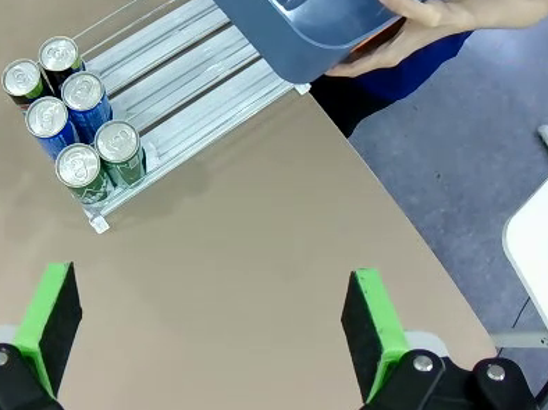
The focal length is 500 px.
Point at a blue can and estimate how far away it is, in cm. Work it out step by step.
Position in the image: (85, 97)
Endpoints: (70, 113), (107, 99)
Span in pixels = √((107 − 70)² + (113 − 99)²) = 40 px
Actual span ≈ 4.8 cm
Depth = focal length × actual span / span in pixels = 500 × 4.8 / 40 = 60.0 cm
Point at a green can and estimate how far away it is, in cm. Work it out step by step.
Position in the image: (116, 141)
Endpoints: (103, 161), (139, 143)
Span in pixels = √((139 − 103)² + (161 − 143)²) = 40 px
Actual span ≈ 4.6 cm
Depth = focal length × actual span / span in pixels = 500 × 4.6 / 40 = 57.5 cm
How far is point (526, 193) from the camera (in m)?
1.65
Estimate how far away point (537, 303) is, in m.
0.66
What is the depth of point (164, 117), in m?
0.73
